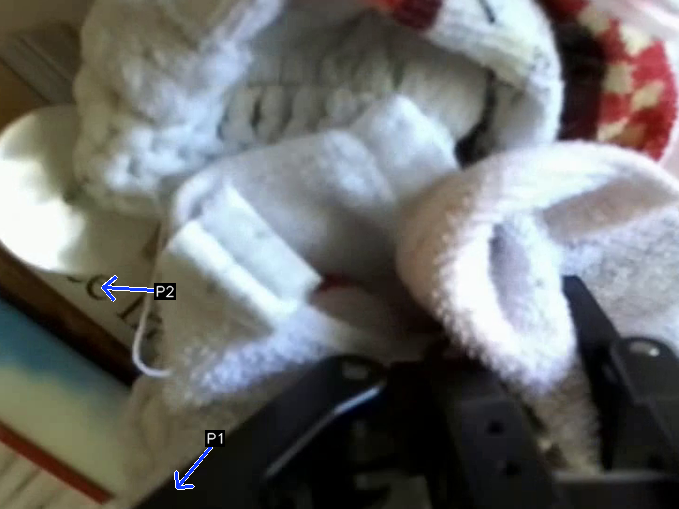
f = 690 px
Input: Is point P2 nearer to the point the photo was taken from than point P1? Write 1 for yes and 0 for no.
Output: 0
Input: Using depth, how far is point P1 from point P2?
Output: about 7.7 cm
